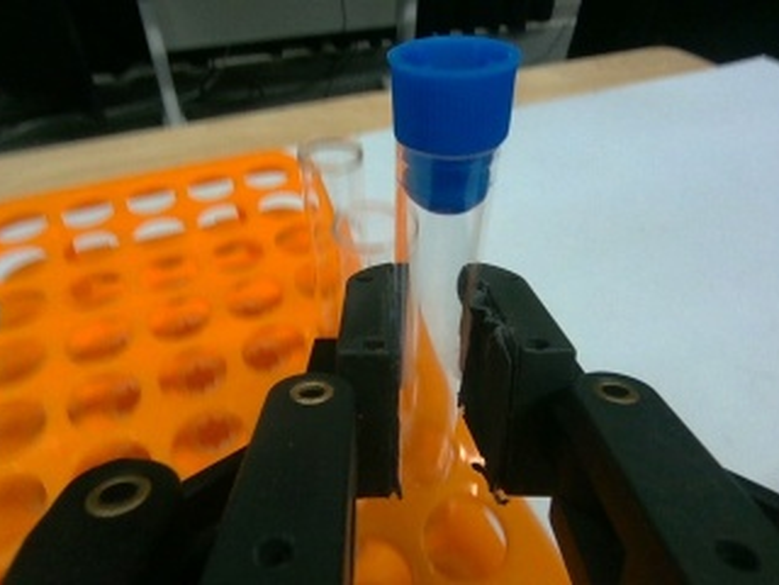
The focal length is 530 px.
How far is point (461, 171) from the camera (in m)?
0.06
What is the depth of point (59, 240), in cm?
18.3
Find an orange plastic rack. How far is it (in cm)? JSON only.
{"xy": [132, 325], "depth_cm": 15.5}
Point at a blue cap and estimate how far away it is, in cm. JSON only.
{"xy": [451, 69], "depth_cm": 6.3}
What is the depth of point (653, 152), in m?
0.34
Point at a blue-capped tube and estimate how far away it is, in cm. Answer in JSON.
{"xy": [441, 184], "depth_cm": 6.5}
